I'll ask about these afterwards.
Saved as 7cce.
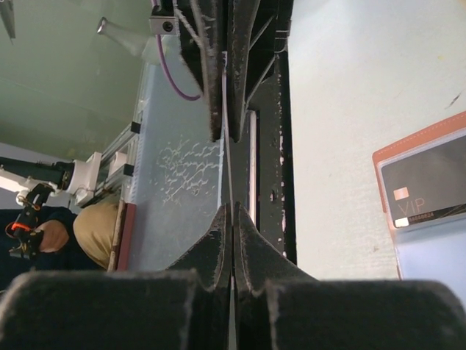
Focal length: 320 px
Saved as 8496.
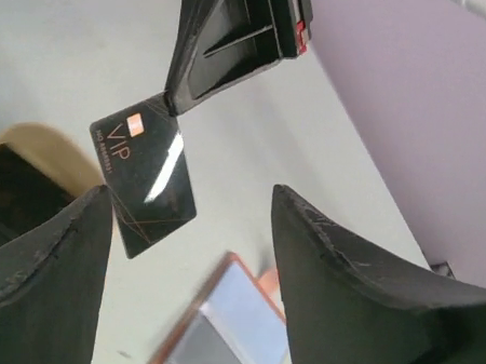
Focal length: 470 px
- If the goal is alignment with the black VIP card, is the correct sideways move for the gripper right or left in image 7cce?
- right
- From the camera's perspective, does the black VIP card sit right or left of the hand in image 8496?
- left
